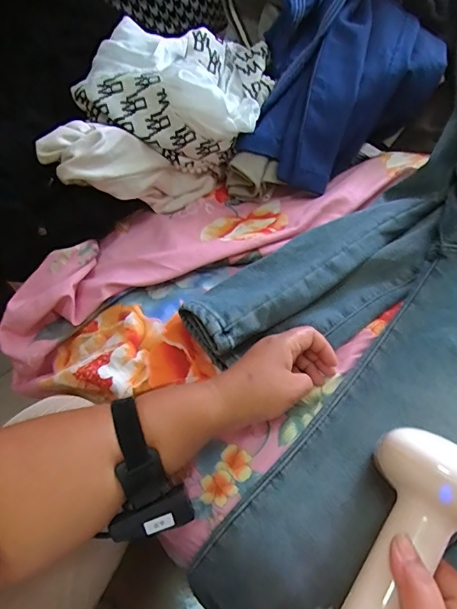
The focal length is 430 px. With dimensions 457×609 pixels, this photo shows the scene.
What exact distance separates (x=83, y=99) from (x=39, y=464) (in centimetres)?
43.5

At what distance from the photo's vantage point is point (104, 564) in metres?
0.427

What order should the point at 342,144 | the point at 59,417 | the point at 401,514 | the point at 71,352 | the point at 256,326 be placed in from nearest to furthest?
the point at 401,514 → the point at 59,417 → the point at 256,326 → the point at 71,352 → the point at 342,144

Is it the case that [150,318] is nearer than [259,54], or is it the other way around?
[150,318]

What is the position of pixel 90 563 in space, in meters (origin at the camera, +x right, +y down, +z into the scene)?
(-0.131, 0.245, 0.410)

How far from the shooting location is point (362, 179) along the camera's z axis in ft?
1.938

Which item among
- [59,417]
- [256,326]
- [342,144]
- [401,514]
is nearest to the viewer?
[401,514]

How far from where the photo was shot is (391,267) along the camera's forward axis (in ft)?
1.675

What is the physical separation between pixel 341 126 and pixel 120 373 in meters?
0.416

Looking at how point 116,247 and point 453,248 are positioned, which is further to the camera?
point 116,247

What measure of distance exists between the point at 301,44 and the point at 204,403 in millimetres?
520

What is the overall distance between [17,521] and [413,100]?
0.664 m

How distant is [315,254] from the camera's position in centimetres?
50.1

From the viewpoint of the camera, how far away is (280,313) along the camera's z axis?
466mm

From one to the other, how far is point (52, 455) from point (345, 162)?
0.517 meters

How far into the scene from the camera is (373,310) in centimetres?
48.2

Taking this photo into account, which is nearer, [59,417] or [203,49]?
[59,417]

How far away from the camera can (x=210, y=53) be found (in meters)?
0.567

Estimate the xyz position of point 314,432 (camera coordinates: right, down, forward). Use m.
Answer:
(0.084, 0.125, 0.424)

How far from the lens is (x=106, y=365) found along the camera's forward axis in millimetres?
462

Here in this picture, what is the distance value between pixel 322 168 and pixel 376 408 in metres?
0.319

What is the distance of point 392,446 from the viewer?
1.082ft

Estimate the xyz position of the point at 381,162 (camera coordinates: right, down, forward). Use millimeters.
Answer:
(219, -204, 622)
